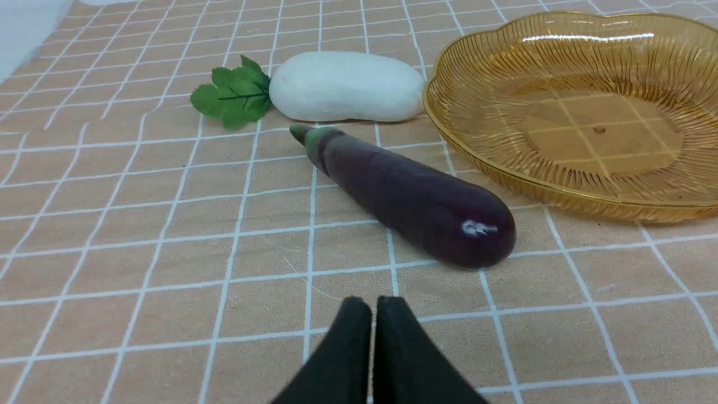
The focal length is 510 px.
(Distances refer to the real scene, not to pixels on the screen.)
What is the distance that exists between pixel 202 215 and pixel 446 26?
1.124ft

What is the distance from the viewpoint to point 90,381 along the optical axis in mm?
243

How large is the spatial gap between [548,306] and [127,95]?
0.409m

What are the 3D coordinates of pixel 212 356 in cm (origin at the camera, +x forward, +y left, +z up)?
(24.8, 7.3, -7.2)

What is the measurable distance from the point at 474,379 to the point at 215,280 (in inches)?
5.88

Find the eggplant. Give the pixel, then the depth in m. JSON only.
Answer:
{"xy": [415, 202], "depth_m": 0.259}

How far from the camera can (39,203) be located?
1.150 ft

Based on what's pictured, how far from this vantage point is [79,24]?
0.616m

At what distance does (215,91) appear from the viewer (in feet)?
1.327

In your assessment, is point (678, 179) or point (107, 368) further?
point (678, 179)

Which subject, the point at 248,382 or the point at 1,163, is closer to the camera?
the point at 248,382

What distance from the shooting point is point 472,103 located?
38.5 centimetres

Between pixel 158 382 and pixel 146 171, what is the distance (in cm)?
18.1

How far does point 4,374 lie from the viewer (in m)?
0.249

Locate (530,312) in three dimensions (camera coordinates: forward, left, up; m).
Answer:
(0.247, -0.082, -0.051)

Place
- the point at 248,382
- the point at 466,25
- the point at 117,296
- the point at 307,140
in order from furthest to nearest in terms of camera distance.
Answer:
the point at 466,25 → the point at 307,140 → the point at 117,296 → the point at 248,382

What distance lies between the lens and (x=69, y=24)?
619mm

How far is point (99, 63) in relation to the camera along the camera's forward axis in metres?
0.527
